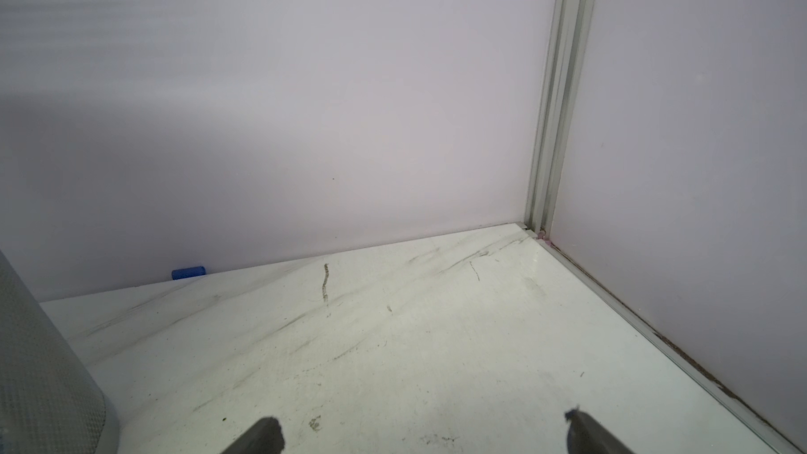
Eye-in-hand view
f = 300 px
is there a small blue cylinder here yes
